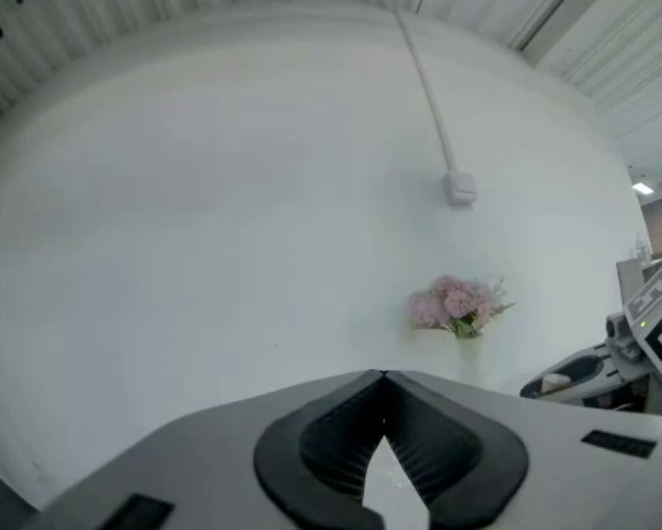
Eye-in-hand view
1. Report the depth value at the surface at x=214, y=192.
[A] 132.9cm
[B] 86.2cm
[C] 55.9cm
[C] 55.9cm
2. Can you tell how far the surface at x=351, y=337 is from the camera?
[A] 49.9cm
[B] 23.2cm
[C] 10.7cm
[A] 49.9cm
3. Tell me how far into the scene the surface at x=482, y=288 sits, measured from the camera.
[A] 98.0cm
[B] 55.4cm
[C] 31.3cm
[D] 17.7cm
[C] 31.3cm
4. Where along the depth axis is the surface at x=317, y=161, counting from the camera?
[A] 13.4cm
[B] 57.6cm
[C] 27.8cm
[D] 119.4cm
[B] 57.6cm
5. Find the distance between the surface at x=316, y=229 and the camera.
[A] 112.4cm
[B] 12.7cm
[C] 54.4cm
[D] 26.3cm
[C] 54.4cm
